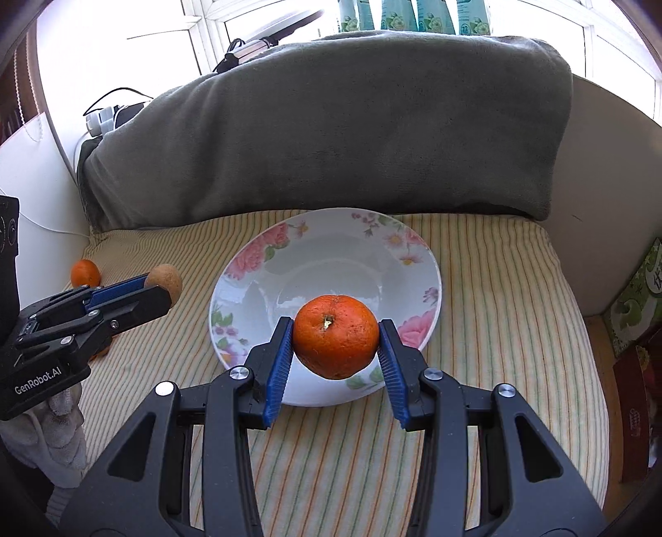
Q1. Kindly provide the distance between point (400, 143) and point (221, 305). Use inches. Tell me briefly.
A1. The distance of point (400, 143) from point (221, 305) is about 8.3 inches.

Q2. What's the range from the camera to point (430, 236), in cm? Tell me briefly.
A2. The depth of point (430, 236) is 22.7 centimeters.

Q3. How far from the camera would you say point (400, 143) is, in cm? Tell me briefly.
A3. In camera coordinates, point (400, 143) has a depth of 20.9 centimeters.

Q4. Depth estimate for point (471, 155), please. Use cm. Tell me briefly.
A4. Along the camera's viewing axis, point (471, 155) is 19.5 centimeters out.

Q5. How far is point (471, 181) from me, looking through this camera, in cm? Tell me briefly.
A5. Looking through the camera, point (471, 181) is about 21.0 centimeters away.

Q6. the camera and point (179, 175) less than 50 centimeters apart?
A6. yes

